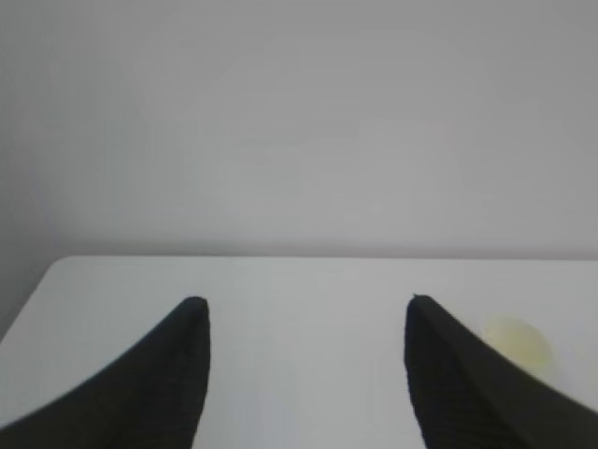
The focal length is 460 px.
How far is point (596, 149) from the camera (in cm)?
60.4
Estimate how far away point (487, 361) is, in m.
0.085
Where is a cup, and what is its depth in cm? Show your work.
Location: (517, 340)
Endpoints: (490, 321), (552, 365)
Span in pixels = √((552 − 490)² + (365 − 321)²) = 76 px
Real span ≈ 8.2 cm
Distance from the camera = focal length × real span / span in pixels = 460 × 8.2 / 76 = 49.6 cm
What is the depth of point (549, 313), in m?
0.632
